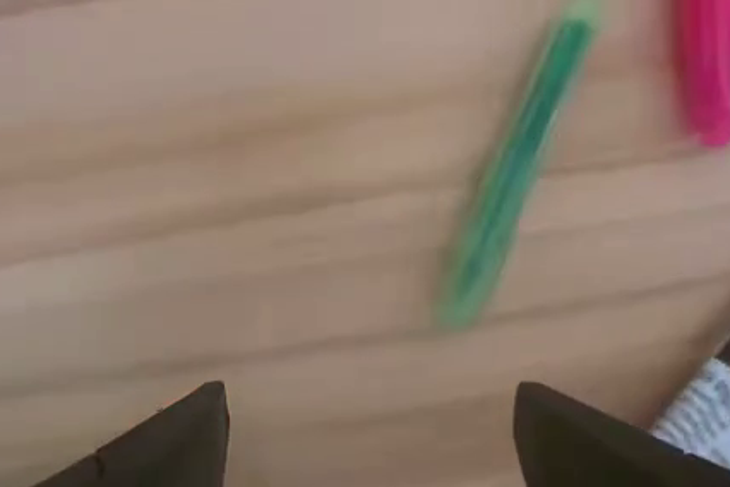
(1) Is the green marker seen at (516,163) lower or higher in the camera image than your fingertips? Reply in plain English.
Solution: In the camera image, the green marker seen at (516,163) appears higher than the fingertips.
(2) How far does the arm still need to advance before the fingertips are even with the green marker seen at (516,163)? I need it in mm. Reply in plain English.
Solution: Along where the gripper points, the separation between its tips and the green marker seen at (516,163) is 55 millimeters.
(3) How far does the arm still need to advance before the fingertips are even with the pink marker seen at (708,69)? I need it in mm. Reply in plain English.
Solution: Along where the gripper points, the separation between its tips and the pink marker seen at (708,69) is 59 millimeters.
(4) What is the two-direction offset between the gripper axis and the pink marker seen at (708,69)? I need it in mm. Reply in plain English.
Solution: The sideways and vertical offset from the gripper's axis to the pink marker seen at (708,69) is 89 millimeters to the right and 65 millimeters up.
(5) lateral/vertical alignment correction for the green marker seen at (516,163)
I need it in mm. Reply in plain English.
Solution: Aligning the claw with the green marker seen at (516,163) in the end effector's frame takes 41 millimeters to the right and 41 millimeters up.
